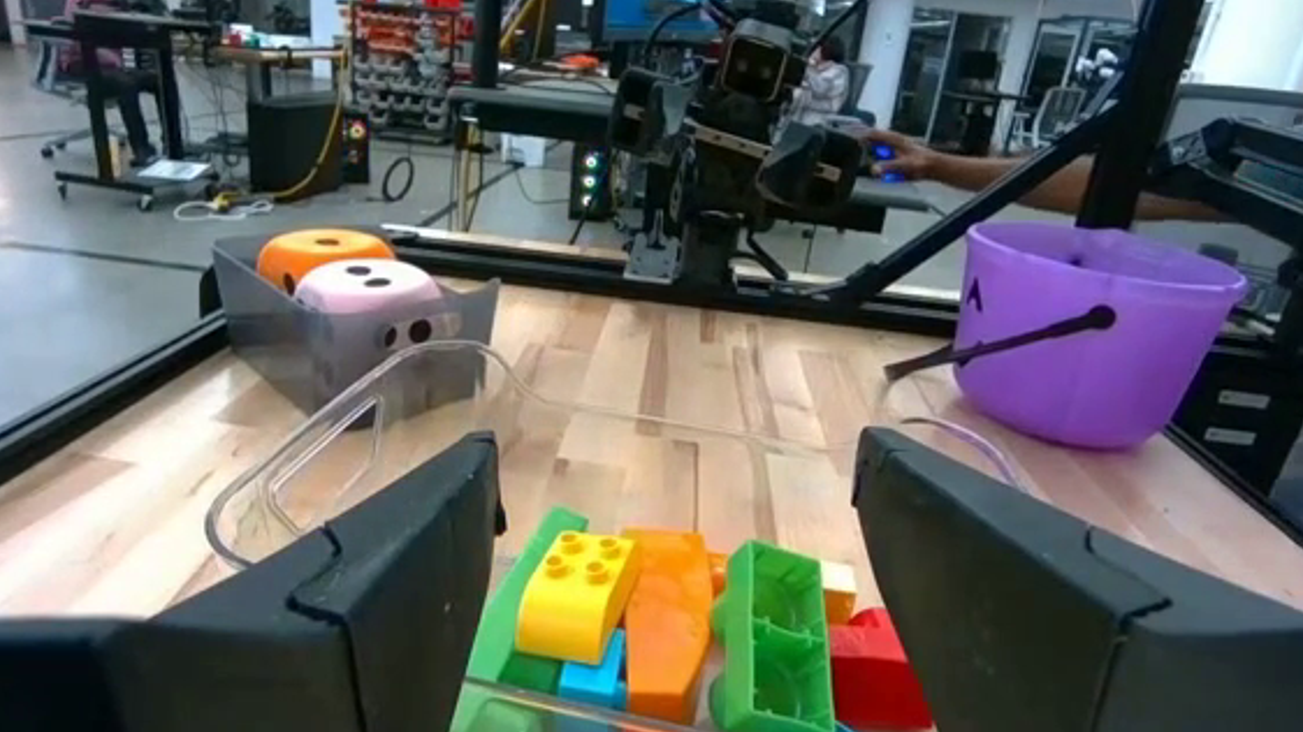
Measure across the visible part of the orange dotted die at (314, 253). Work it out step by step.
True size ≈ 8.2 cm
Endpoints: (261, 272), (370, 235)
Size in the image = √((370 − 261)² + (272 − 235)²) = 115 px
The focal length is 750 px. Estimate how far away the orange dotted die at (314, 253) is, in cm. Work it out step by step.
Distance from the camera = focal length × true size ÷ size in the image = 750 × 8.2 ÷ 115 = 53.5 cm
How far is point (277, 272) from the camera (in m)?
0.531
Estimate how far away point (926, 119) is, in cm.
468.4
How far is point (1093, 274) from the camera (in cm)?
49.2
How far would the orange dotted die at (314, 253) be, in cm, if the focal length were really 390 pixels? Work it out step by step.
Distance from the camera = focal length × true size ÷ size in the image = 390 × 8.2 ÷ 115 = 27.8 cm
